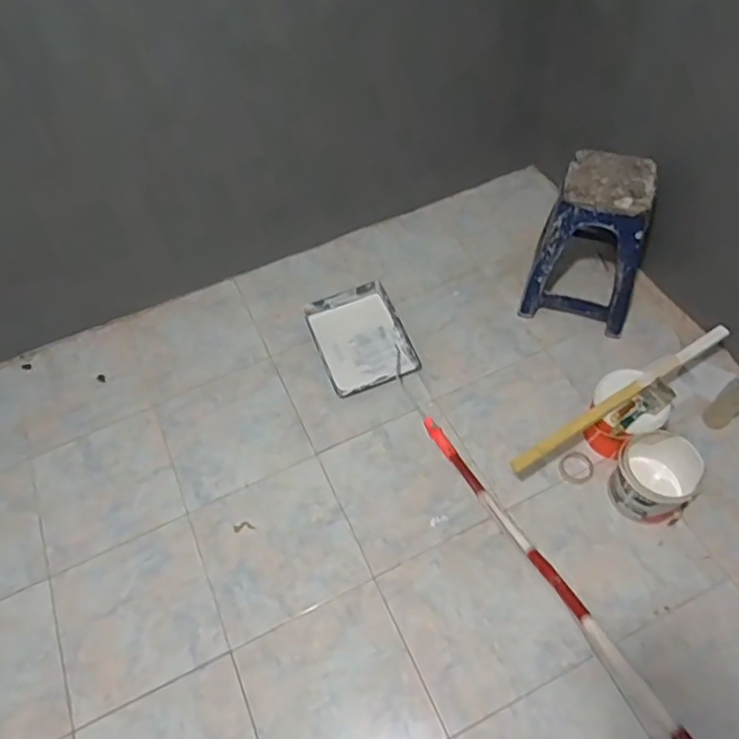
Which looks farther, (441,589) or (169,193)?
(169,193)

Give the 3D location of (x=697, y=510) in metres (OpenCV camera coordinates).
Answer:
(0.858, 0.370, 1.574)

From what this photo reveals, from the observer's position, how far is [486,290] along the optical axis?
200.7cm

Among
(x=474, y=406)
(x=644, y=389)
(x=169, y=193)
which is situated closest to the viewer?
(x=644, y=389)

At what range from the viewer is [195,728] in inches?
53.48

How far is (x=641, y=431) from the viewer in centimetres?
150.0

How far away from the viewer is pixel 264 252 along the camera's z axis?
182.9 centimetres

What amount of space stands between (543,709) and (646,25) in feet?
5.63

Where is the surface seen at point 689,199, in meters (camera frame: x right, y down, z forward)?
(0.938, -0.498, 1.765)

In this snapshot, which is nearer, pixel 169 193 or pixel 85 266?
pixel 169 193

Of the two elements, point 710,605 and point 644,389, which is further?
point 644,389

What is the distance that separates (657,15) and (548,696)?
1.67m

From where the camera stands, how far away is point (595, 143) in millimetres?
1872

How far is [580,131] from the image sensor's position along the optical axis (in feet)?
6.19

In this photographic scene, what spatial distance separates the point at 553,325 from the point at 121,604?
1.46 meters

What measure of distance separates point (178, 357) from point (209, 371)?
0.382ft

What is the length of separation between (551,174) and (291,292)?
96.9 cm

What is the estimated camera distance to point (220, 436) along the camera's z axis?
69.97 inches

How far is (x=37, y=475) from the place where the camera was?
1.72 metres

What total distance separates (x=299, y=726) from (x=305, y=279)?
1.31 meters

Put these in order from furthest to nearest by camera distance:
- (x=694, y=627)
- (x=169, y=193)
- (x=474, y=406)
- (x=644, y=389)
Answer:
(x=474, y=406) > (x=169, y=193) > (x=644, y=389) > (x=694, y=627)

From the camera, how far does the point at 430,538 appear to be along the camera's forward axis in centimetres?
156.5

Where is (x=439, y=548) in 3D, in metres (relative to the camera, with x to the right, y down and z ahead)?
(0.179, 0.460, 1.548)
